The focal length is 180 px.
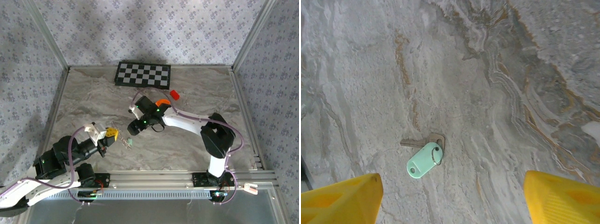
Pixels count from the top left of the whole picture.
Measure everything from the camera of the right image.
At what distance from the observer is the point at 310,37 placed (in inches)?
10.50

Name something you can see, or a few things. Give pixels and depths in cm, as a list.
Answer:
- key (423,140): 19.5 cm

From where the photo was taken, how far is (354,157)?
226 mm

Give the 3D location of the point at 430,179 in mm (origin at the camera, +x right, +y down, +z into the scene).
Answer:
(-22, 71, 191)

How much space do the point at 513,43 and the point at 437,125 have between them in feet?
0.362

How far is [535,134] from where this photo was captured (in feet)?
0.532

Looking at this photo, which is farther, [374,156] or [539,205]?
[374,156]

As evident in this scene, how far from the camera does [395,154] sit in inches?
8.15

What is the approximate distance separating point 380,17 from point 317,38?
11.0cm

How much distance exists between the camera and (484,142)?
0.577 ft

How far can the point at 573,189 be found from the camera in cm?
7.1

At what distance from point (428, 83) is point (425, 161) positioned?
0.083 meters

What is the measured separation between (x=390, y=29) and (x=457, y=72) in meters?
0.105

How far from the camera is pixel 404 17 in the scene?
8.47 inches

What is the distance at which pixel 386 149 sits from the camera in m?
0.211

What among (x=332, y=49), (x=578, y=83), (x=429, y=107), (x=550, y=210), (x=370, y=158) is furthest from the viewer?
(x=332, y=49)

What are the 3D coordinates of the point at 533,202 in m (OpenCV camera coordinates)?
(0.039, 0.043, 0.085)

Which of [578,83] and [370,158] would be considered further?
[370,158]
